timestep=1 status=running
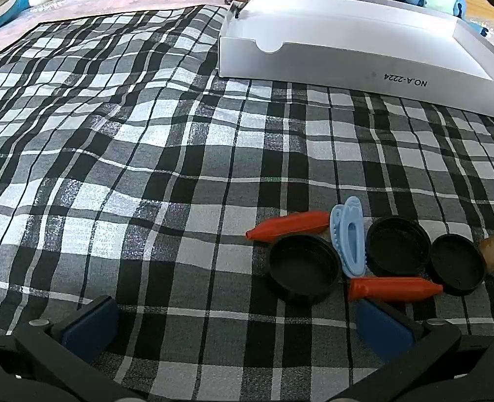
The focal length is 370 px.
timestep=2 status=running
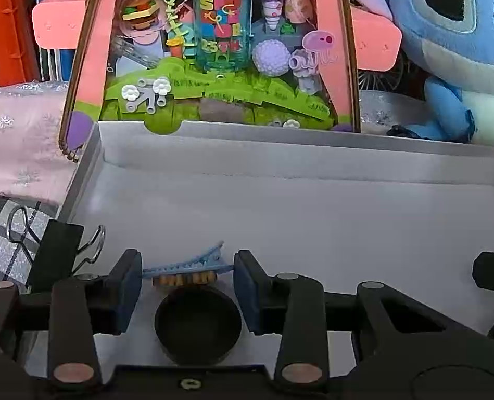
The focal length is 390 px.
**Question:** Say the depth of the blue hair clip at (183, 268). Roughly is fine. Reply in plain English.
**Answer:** The depth is 16 cm.

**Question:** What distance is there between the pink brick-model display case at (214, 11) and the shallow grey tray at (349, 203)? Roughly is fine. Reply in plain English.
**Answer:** Approximately 12 cm.

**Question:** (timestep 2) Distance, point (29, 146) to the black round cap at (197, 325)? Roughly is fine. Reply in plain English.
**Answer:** It comes to 16 cm.

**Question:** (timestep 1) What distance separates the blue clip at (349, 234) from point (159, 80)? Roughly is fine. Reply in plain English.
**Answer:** Just about 18 cm.

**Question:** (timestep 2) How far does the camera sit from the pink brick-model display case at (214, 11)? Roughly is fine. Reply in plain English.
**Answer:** About 18 cm.

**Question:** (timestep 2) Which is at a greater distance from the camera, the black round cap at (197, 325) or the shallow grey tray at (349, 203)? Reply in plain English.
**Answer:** That would be the shallow grey tray.

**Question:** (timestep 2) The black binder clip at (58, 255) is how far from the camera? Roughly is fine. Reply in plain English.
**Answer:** Maybe 13 cm.

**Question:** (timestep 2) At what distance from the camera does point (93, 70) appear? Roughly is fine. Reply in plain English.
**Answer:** Somewhere near 18 cm.

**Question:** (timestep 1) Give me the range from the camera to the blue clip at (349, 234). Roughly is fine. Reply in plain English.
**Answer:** Roughly 17 cm from the viewpoint.

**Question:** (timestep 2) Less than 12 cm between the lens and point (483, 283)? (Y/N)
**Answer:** N

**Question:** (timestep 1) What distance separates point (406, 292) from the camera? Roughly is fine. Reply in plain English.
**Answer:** Roughly 15 cm.

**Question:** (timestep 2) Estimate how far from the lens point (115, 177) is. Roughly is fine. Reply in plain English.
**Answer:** Somewhere near 20 cm.

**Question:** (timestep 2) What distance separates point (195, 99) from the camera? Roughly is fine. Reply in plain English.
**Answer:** Around 20 cm.

